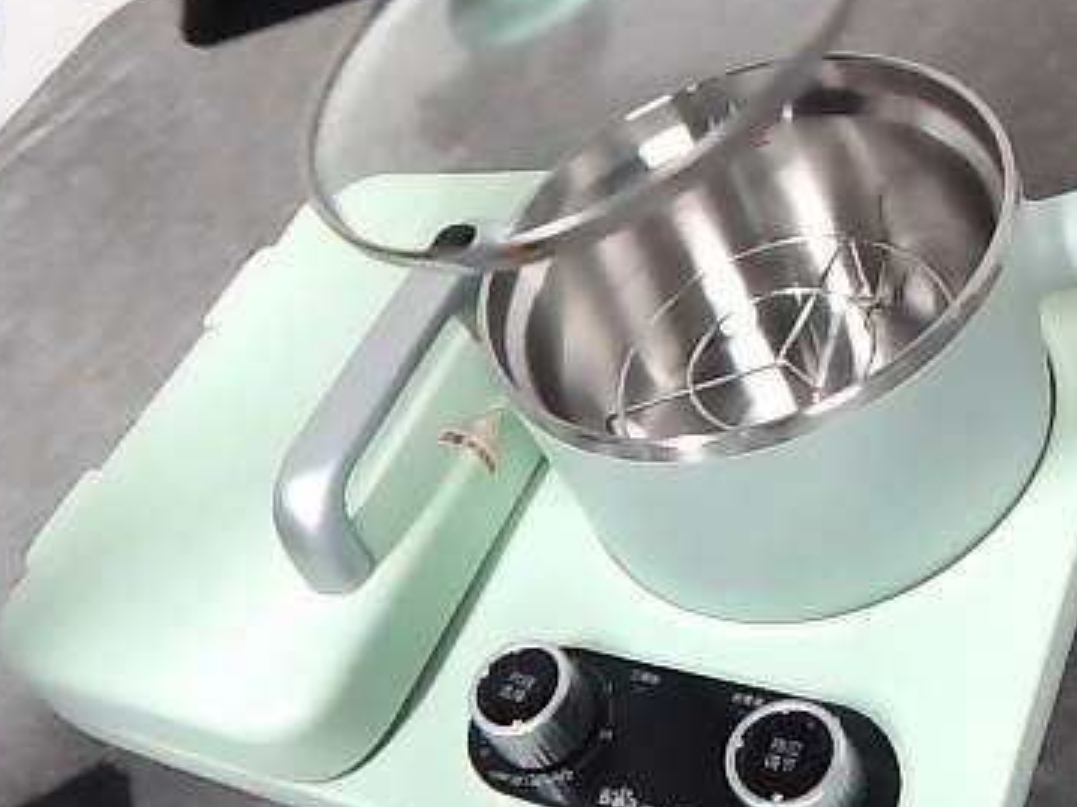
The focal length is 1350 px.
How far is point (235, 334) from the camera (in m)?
0.542
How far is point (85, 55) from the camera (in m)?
1.012
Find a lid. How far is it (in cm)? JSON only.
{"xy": [517, 40], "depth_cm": 37.8}
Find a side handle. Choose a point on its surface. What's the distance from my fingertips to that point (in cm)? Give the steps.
Where the fingertips would meet: at (616, 803), depth ≈ 12.3 cm
Side handle: at (319, 535), depth ≈ 41.2 cm
Forward = object depth − fingertip depth = 41.2 − 12.3 = 28.9 cm
Right of the fingertips ≈ -8.8 cm
Down from the fingertips ≈ -1.2 cm
Straight-line distance = √(forward² + right² + down²) = √(28.9² + (-8.8)² + (-1.2)²) = 30.2 cm
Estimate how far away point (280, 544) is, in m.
0.450
